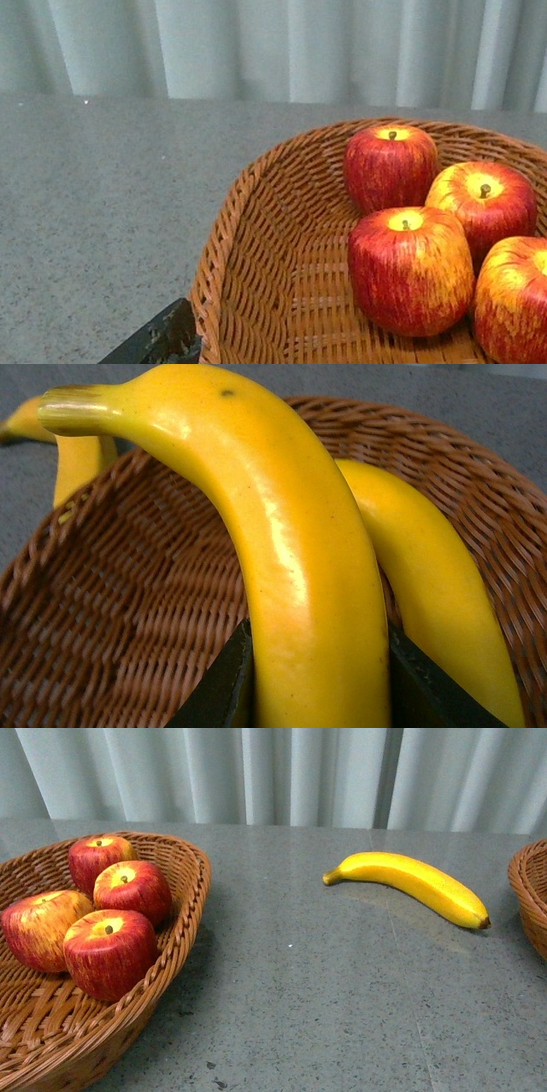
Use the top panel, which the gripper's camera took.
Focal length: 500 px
Distance, please: fingertips to the apple located at (544, 306). (Unit: cm) Just the number.
Answer:
15.0
